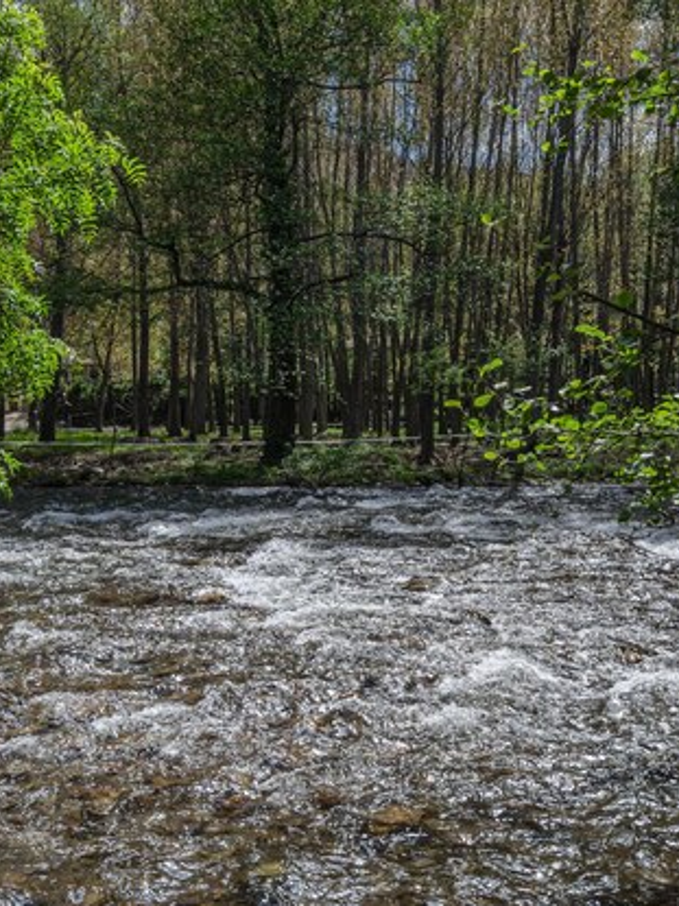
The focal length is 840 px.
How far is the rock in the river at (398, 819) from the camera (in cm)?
500.0
